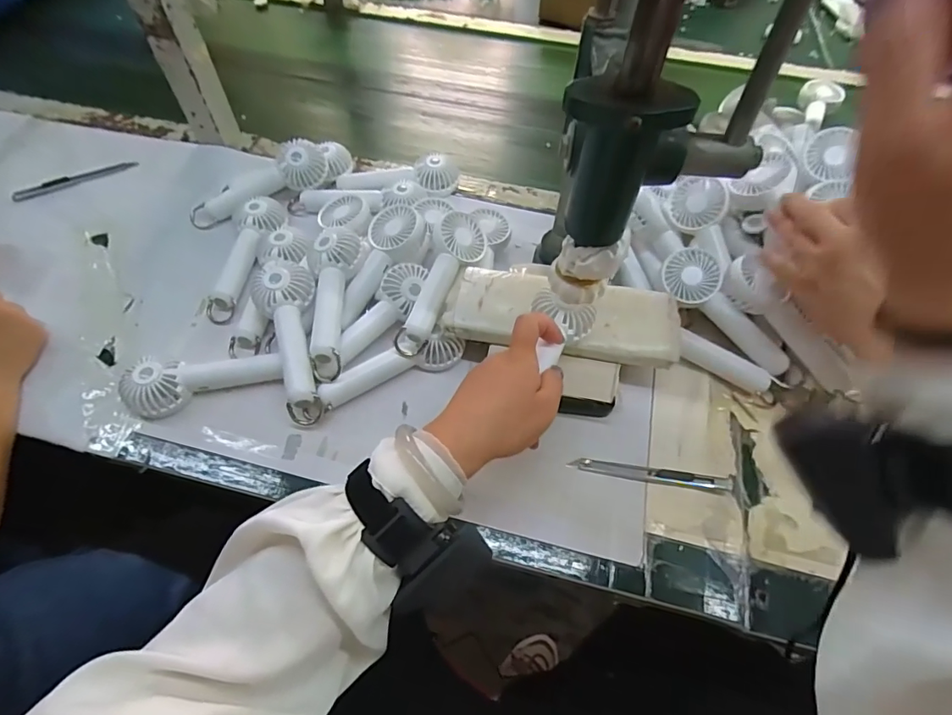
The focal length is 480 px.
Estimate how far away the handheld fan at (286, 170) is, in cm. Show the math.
Edges: (190, 213), (326, 162)
Actual size across the view ≈ 17.2 cm
Size in pixels = sqrt((326 - 190)^2 + (213 - 162)^2) = 145 px
Distance = focal length * actual size / size in pixels = 480 * 17.2 / 145 = 56.9 cm
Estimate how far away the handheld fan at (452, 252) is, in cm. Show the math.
Edges: (464, 212), (415, 352)
Actual size across the view ≈ 14.5 cm
Size in pixels = sqrt((464 - 415)^2 + (352 - 212)^2) = 148 px
Distance = focal length * actual size / size in pixels = 480 * 14.5 / 148 = 47.0 cm
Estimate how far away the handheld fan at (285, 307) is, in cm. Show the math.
Edges: (286, 260), (295, 422)
Actual size across the view ≈ 15.1 cm
Size in pixels = sqrt((295 - 286)^2 + (422 - 260)^2) = 162 px
Distance = focal length * actual size / size in pixels = 480 * 15.1 / 162 = 44.7 cm
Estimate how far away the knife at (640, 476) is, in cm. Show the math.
Edges: (566, 464), (734, 487)
Actual size across the view ≈ 14.6 cm
Size in pixels = sqrt((734 - 566)^2 + (487 - 464)^2) = 170 px
Distance = focal length * actual size / size in pixels = 480 * 14.6 / 170 = 41.2 cm
